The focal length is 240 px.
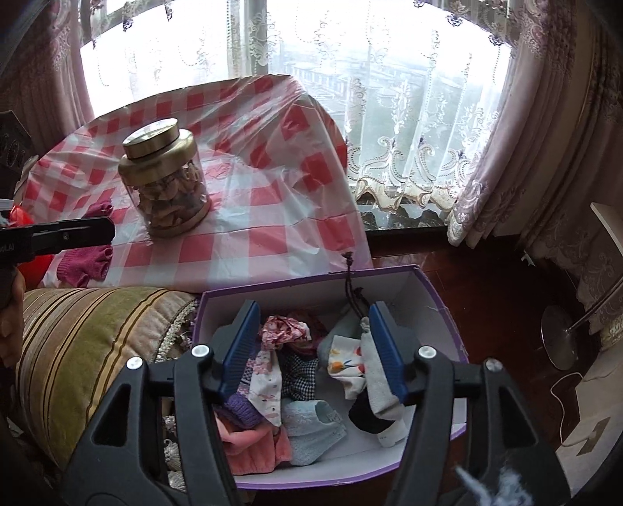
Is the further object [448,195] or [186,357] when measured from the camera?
[448,195]

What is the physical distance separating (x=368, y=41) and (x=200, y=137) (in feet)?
2.03

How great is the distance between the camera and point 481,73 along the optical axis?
0.59 metres

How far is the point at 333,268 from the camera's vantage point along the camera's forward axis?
33.2 centimetres

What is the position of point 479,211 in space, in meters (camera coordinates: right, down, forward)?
(0.730, -0.139, 0.875)

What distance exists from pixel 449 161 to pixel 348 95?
601 millimetres

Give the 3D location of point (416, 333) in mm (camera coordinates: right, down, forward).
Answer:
(156, 139, 327)

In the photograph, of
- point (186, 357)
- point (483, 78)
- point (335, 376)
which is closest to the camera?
point (186, 357)

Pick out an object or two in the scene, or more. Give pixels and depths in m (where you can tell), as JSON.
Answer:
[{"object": "purple cardboard box", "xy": [296, 300], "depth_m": 0.325}, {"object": "striped sofa cushion", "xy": [90, 343]}]

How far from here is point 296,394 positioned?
0.26m

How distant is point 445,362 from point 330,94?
86.4 centimetres

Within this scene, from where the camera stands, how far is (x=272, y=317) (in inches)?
11.51

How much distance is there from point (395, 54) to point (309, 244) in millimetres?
749

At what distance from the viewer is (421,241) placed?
3.919 ft

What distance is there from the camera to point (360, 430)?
0.835ft

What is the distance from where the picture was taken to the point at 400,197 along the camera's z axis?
1.03 meters

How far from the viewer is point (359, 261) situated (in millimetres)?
366

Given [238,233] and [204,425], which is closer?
[204,425]
